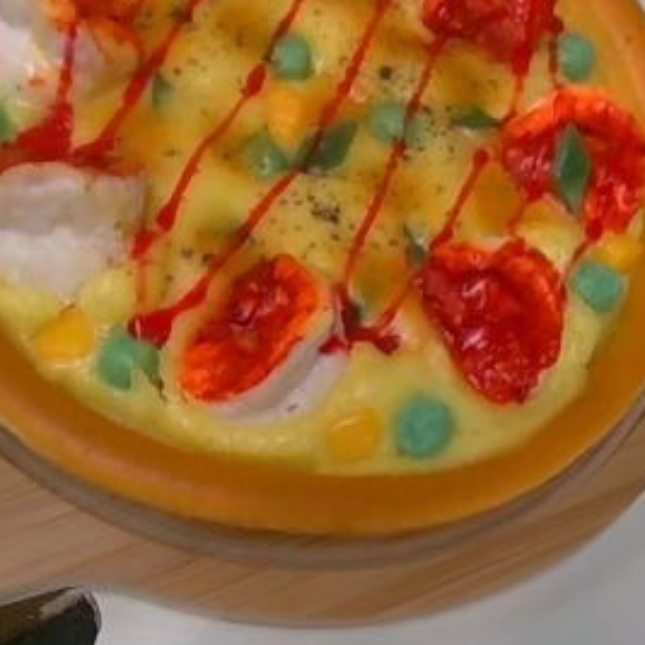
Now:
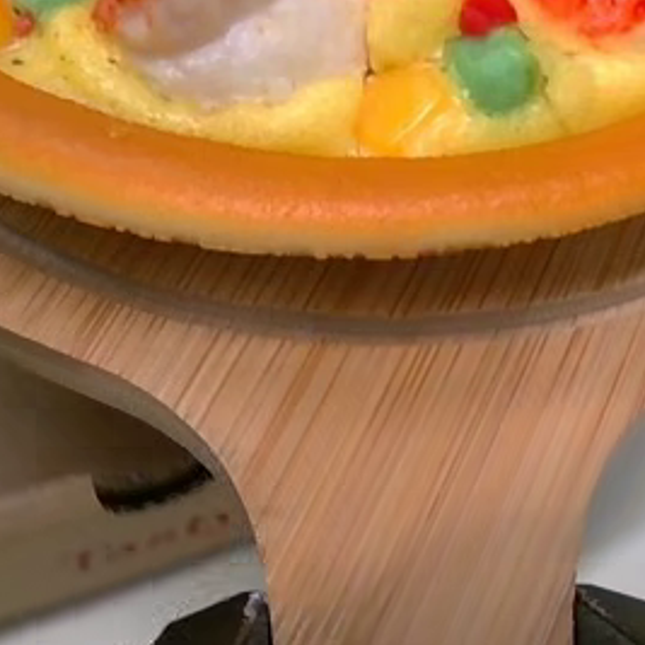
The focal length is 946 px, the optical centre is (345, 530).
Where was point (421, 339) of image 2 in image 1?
moved
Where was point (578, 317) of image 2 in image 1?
moved
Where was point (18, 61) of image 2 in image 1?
moved
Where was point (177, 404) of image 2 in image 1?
moved
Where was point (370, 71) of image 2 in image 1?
moved
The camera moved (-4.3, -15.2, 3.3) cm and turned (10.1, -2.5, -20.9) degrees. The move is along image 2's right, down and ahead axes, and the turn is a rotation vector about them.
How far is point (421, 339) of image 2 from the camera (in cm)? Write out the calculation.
Match in image 1: it moved, so can't triangulate
Depth ≈ 10.6 cm
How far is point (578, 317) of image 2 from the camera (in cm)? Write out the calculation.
Match in image 1: it moved, so can't triangulate
Depth ≈ 10.7 cm
